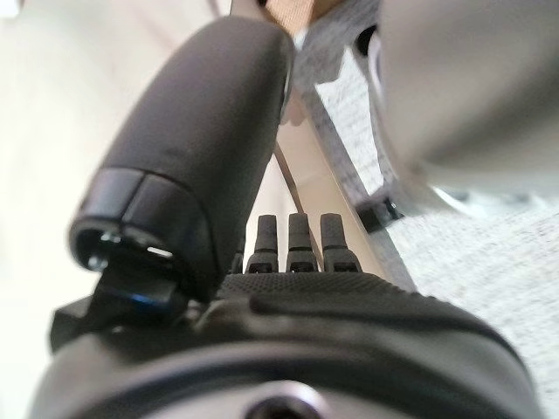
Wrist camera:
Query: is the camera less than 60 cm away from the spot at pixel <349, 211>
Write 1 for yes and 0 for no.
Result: 1
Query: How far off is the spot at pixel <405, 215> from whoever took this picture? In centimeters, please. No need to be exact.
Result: 54
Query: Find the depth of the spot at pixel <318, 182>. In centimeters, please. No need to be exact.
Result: 41
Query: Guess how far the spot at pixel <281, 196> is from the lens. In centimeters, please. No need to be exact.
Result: 40
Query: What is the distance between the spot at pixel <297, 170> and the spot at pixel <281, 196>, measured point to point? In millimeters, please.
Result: 53
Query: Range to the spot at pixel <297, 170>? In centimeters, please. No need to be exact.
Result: 42
